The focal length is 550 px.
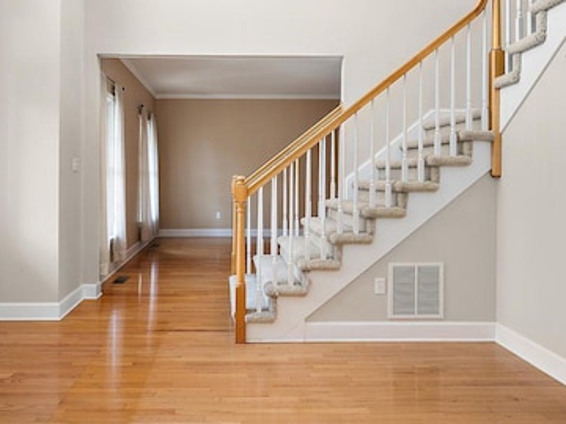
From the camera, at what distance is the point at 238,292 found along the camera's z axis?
12.7ft

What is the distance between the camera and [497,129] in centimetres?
393

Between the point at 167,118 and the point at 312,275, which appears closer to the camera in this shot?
the point at 312,275

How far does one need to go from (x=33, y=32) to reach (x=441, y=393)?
12.8 ft

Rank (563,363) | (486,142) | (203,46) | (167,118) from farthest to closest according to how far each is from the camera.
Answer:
(167,118) > (203,46) > (486,142) > (563,363)

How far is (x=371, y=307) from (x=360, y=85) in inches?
83.8

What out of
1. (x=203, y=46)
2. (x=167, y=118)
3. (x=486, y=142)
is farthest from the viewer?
(x=167, y=118)

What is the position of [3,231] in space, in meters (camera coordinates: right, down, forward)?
(-2.27, 0.16, 4.28)

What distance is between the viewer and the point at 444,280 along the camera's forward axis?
13.2 ft

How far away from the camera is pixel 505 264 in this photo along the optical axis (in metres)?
3.92

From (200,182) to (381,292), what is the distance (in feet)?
21.8

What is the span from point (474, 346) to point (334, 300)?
989 mm

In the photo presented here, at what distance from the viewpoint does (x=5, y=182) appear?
4.24 m

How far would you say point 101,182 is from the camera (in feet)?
17.9

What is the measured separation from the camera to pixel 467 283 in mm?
4033

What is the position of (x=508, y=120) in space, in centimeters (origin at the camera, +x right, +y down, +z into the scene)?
(151, -63, 381)

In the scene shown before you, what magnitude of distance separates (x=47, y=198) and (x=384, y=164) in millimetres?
2699

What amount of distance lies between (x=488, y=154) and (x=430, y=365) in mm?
1503

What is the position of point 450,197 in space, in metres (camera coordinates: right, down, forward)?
(1.16, -0.11, 3.94)

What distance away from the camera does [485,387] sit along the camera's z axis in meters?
3.24

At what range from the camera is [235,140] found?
10.1 meters

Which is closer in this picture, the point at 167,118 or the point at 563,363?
the point at 563,363

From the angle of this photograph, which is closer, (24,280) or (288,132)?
(24,280)
